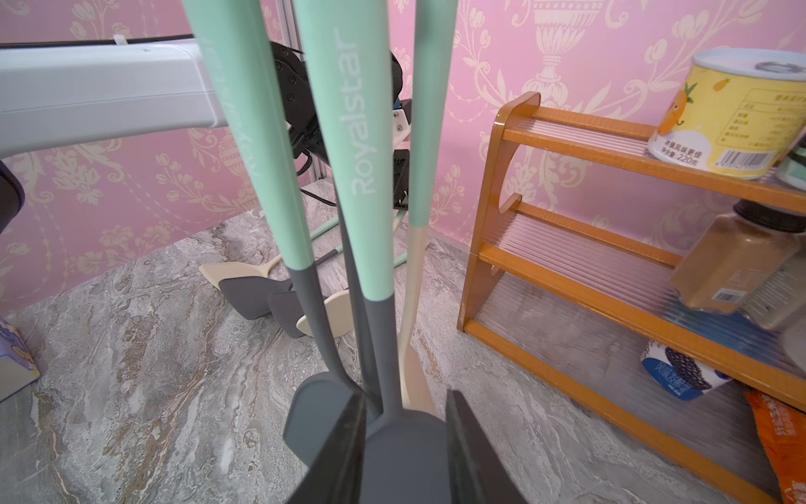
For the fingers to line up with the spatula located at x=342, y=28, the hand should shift 0.013 m to the left.
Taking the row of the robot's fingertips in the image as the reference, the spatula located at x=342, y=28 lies above it.
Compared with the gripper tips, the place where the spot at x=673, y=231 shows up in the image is higher.
